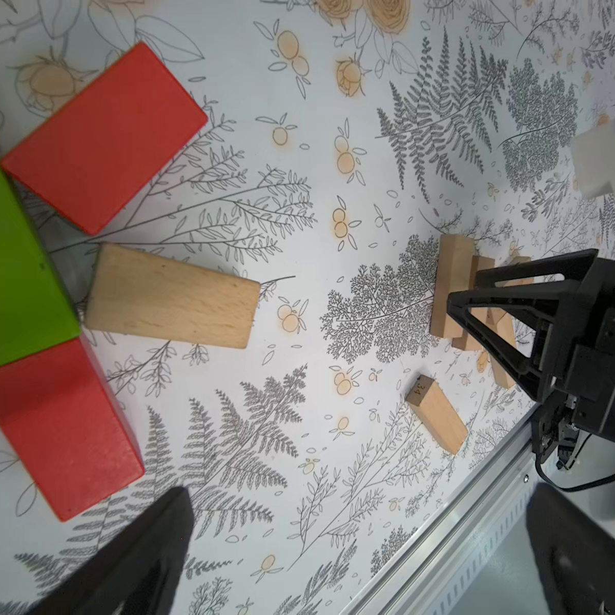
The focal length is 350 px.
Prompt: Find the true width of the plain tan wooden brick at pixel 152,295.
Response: 2.9 cm.

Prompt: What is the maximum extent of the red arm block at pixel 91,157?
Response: 5.7 cm.

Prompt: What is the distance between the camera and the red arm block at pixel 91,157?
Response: 11.3 cm.

